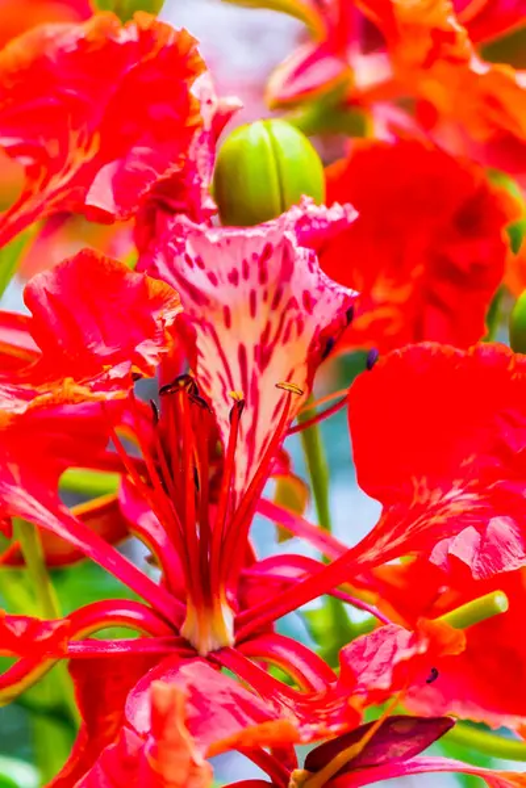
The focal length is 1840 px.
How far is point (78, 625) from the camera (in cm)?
29.4
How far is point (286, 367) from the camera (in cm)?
30.2
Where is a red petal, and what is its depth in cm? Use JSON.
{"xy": [255, 314], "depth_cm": 29.8}
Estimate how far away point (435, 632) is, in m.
0.27
